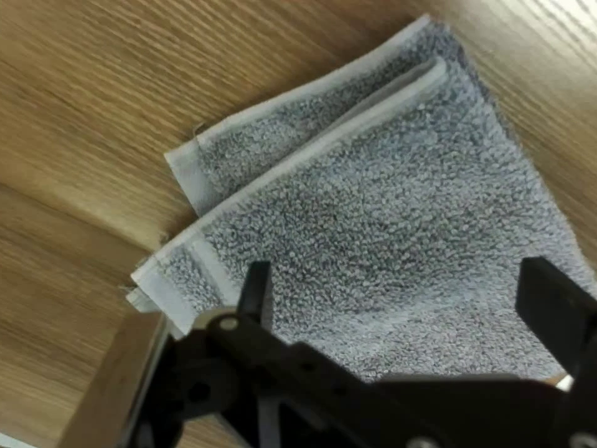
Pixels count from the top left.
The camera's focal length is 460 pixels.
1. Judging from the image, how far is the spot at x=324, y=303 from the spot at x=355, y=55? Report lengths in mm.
116
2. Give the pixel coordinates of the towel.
x=371, y=205
